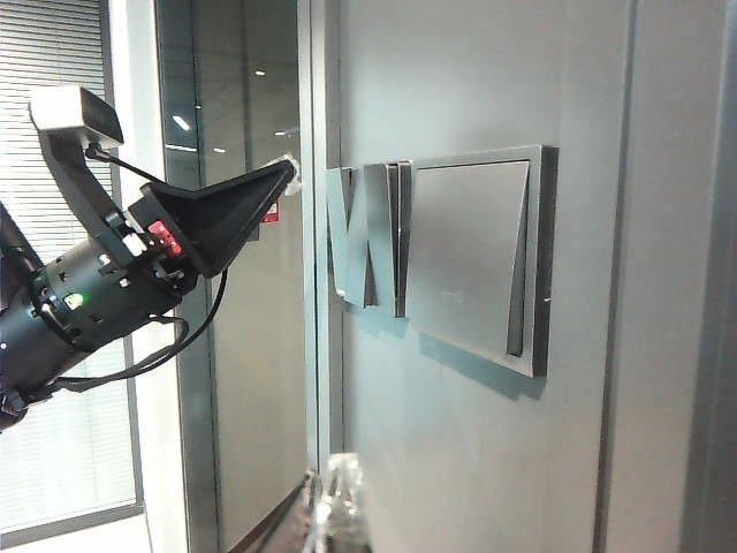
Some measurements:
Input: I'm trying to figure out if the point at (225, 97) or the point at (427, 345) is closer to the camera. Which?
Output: the point at (427, 345)
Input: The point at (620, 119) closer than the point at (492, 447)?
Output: yes
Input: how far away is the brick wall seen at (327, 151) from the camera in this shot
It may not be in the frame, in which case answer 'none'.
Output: none
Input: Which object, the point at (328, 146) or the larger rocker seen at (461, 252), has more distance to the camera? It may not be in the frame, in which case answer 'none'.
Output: the point at (328, 146)
